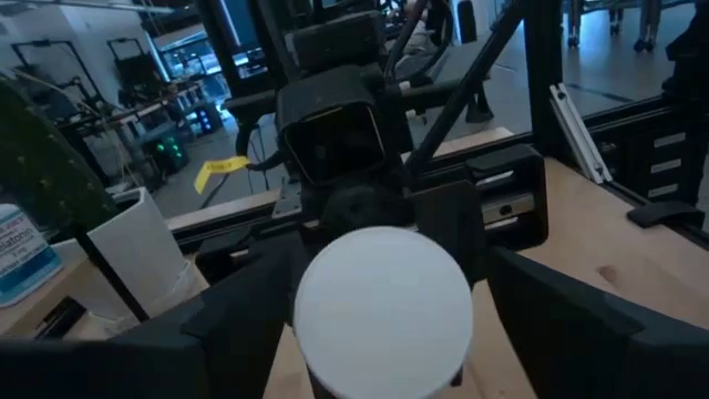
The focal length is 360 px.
how far is the small white bottle in front of gripper along the direction its pointing
No need to be exact. Say it as you would aloud. fourteen centimetres
Determine if the small white bottle is positioned left of the end effector. yep
